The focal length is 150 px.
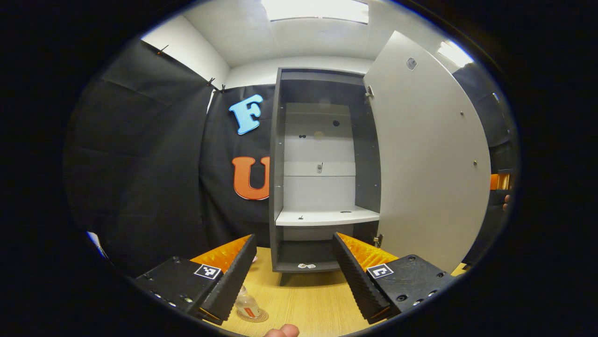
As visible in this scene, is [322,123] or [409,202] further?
[322,123]

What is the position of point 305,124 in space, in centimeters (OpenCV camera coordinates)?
(4.4, -26.1, 73.3)

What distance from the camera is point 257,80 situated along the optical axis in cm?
153.2

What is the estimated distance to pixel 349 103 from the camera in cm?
70.0

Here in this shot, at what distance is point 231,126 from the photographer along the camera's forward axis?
0.969 m

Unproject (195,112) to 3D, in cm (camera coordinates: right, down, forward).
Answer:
(-70.2, -44.5, 79.4)

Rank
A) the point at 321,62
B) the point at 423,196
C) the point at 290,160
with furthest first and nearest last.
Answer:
the point at 321,62
the point at 290,160
the point at 423,196

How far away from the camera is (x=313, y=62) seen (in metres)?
1.520

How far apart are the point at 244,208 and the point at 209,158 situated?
446 millimetres

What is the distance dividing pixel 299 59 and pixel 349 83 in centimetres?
172.3

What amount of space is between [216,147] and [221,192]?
0.346 meters

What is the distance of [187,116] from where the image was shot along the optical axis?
73.0 centimetres

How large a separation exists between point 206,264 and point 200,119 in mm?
1088

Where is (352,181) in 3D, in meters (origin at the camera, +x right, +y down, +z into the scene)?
(0.273, 0.069, 0.707)

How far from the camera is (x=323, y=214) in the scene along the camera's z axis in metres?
0.508

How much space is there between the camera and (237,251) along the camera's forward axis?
0.101m

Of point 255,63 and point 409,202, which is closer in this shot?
point 409,202

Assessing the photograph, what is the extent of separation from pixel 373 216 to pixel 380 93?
1.515ft

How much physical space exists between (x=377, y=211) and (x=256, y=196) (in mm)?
663

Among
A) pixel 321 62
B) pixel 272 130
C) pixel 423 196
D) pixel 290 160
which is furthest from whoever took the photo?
pixel 321 62

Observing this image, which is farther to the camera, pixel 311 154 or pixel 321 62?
pixel 321 62

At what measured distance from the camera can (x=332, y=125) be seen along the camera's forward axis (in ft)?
2.406

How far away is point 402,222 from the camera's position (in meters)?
0.295
